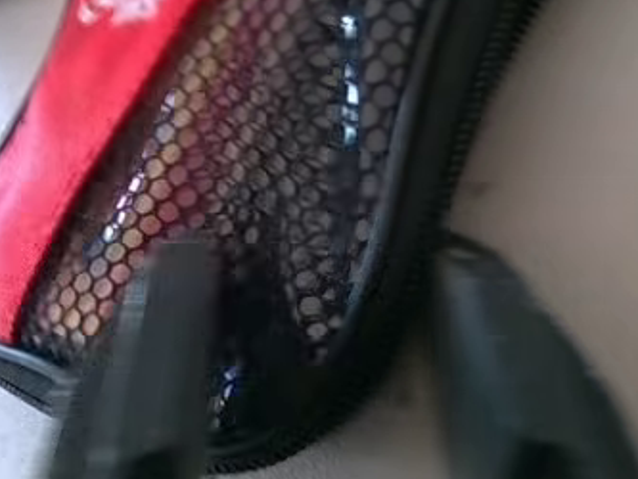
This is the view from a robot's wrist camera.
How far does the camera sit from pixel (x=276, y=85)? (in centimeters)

13cm

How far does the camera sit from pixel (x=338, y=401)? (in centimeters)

12cm

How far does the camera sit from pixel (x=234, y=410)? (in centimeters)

12cm

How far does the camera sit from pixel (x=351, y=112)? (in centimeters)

12cm

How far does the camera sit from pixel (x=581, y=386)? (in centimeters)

9cm

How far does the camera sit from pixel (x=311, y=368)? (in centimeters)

11cm

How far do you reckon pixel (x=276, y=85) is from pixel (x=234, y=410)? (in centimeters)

5cm

